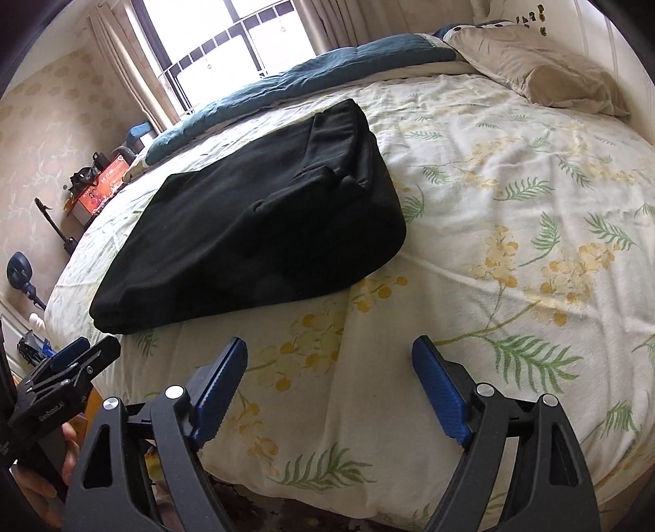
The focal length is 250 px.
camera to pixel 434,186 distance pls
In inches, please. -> It's roughly 7.1 inches from the lens.
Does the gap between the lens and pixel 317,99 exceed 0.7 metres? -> no
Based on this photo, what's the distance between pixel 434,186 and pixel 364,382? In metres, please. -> That's roughly 0.155 metres.
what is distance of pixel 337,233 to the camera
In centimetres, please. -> Estimated at 11.8 centimetres.
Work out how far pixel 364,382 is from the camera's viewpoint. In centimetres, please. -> Somewhere near 10.4 centimetres.
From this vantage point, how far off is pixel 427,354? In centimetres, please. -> Depth: 9.1 centimetres.
